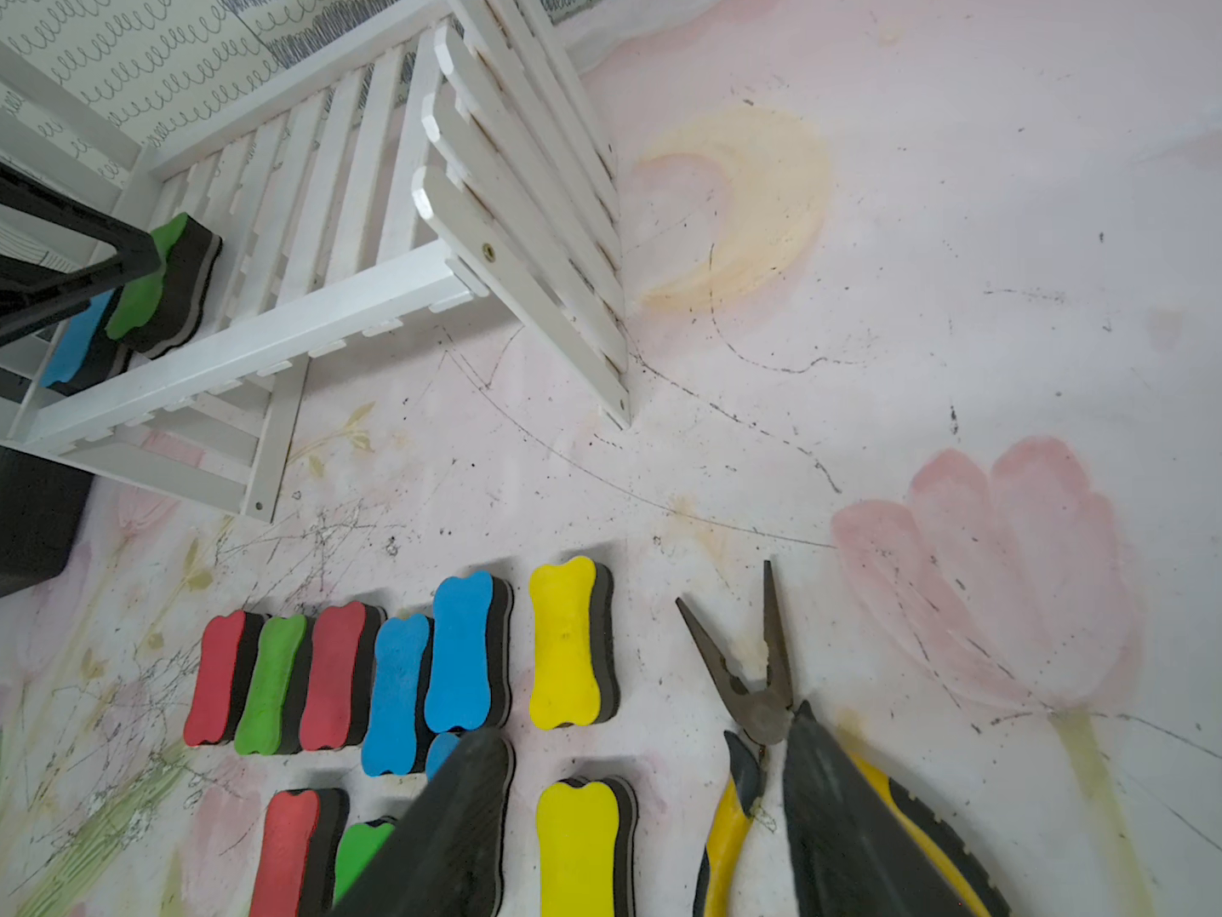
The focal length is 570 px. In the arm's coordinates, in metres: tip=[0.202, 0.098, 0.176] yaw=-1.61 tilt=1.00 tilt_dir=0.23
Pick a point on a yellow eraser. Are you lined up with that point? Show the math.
Yellow eraser: pixel (578, 861)
Where the gripper would land if lowered straight down: (797, 757)
Offset right in the image ≈ -0.089 m
Offset up in the image ≈ -0.036 m
Image right, in the arm's axes = (cos(yaw), sin(yaw)) = (cos(-1.61), sin(-1.61)) = (-0.039, -0.999)
Image up, in the arm's axes = (-sin(yaw), cos(yaw)) = (0.999, -0.039)
Move = offset right · image right + offset up · image up = -0.089 · (-0.039, -0.999) + (-0.036) · (0.999, -0.039) = (-0.032, 0.090) m
Goal = tip + move = (0.202, 0.098) + (-0.032, 0.090) = (0.170, 0.188) m
Distance to move = √((-0.032)² + 0.090²) = 0.096 m
Lined up (within 0.02 m)? 0.096 ≥ 0.02, so no
